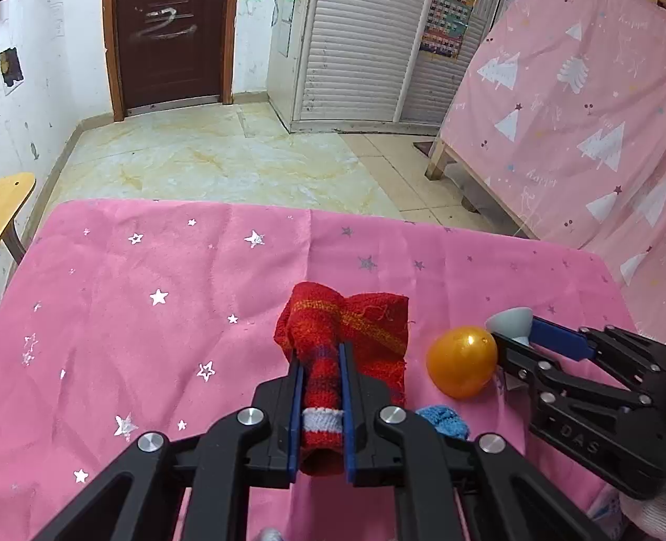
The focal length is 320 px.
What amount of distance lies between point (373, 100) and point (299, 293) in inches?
83.10

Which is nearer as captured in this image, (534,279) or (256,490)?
(256,490)

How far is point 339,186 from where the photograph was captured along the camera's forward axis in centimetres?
158.3

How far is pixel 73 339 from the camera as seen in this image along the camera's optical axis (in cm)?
13.9

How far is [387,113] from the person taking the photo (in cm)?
200.8

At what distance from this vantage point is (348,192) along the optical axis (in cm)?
155.9

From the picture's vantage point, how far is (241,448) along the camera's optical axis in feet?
0.209

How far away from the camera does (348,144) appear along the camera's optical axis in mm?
1897

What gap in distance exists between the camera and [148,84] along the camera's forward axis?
173.7 centimetres

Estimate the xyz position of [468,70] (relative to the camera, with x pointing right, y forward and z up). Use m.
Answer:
(0.703, 1.317, 1.027)

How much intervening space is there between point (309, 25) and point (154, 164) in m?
1.130

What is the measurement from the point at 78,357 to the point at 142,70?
239.9 cm

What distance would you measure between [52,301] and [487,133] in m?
1.655

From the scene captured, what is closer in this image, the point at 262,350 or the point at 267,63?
the point at 262,350

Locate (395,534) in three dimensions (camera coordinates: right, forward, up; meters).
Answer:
(0.031, 0.111, -0.123)

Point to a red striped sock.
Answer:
(346,337)

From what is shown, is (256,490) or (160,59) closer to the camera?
(256,490)

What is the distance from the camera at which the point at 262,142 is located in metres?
1.761
